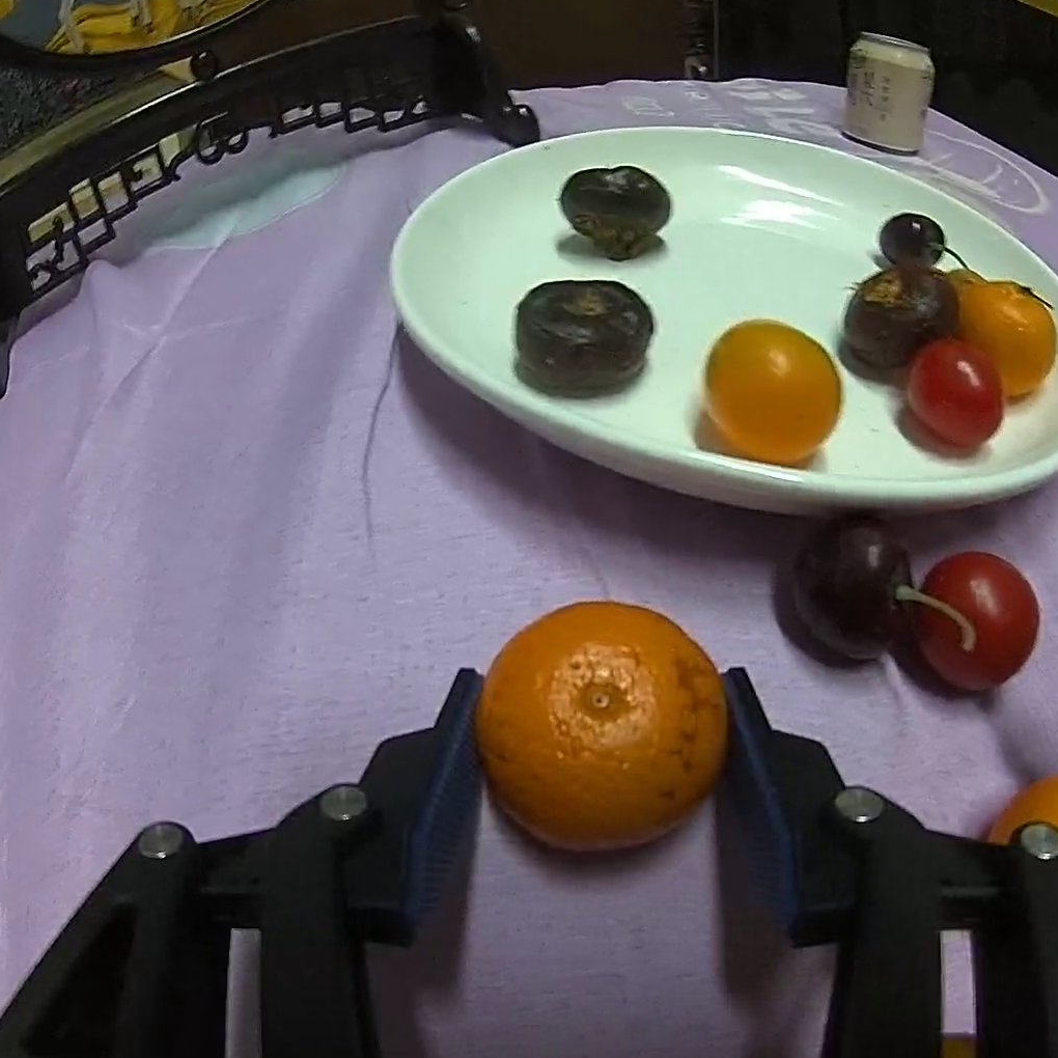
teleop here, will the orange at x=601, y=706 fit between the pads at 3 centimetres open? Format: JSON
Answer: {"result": false}
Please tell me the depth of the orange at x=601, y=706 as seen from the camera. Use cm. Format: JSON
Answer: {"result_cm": 9.6}
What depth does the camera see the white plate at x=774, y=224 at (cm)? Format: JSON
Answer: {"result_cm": 26.6}
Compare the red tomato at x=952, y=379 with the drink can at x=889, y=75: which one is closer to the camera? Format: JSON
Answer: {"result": "red tomato"}
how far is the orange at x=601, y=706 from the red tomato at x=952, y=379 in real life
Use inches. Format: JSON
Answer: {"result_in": 5.1}
